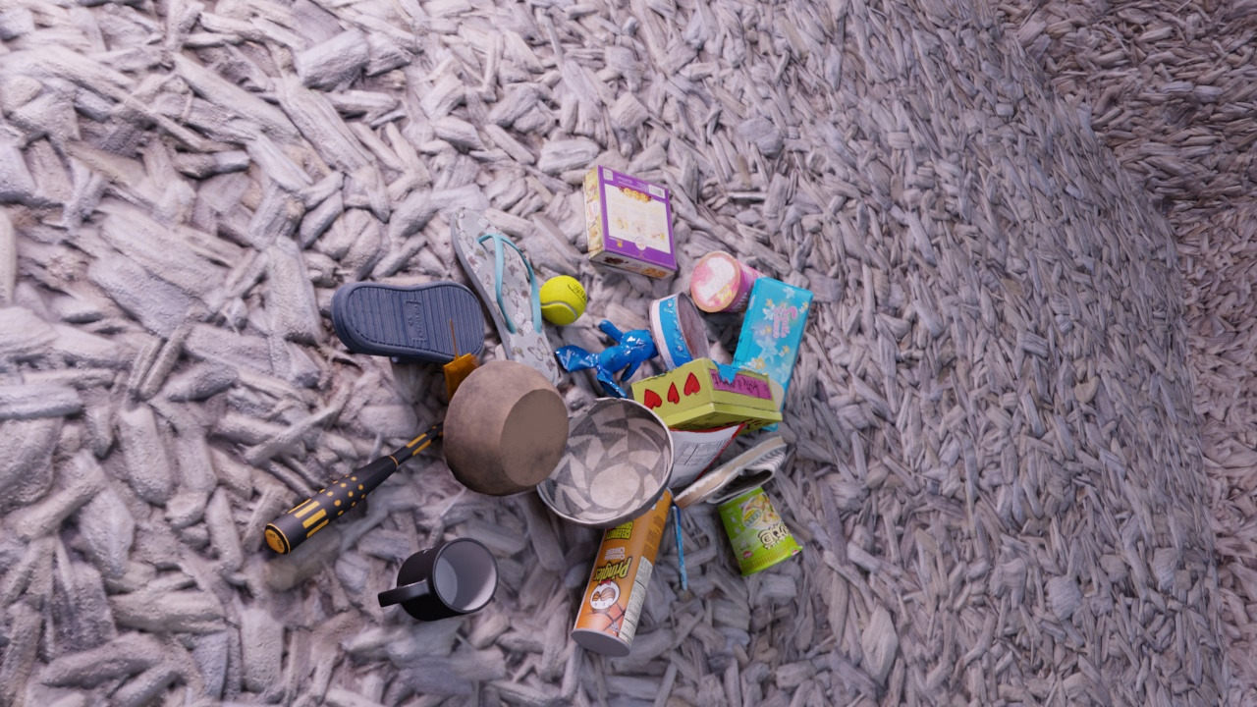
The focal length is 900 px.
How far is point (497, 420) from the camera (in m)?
1.025
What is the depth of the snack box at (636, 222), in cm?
137.0
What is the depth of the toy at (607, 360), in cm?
125.7
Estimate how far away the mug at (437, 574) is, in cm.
96.2
